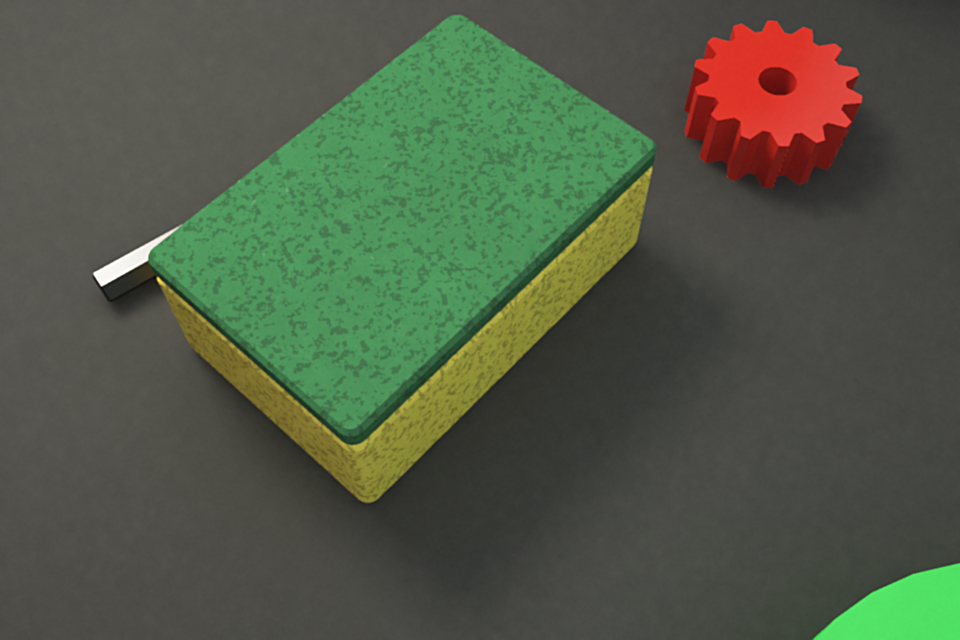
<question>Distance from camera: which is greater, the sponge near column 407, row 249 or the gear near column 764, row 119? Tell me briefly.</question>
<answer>It's the gear.</answer>
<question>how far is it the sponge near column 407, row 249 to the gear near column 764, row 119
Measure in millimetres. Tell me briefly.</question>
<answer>About 100 millimeters.</answer>
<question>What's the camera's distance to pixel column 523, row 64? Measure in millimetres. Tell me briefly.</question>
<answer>Somewhere near 237 millimeters.</answer>
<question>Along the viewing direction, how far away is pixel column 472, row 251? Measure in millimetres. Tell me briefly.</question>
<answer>About 212 millimeters.</answer>
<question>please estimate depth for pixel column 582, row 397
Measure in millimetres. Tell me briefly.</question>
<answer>Roughly 237 millimeters from the viewpoint.</answer>
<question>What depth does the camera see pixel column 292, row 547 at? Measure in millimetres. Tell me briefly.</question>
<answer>I'd say 219 millimeters.</answer>
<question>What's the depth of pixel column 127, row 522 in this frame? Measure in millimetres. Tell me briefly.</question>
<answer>The depth is 222 millimeters.</answer>
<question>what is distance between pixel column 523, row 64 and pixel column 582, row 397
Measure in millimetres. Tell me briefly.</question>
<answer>Somewhere around 76 millimeters.</answer>
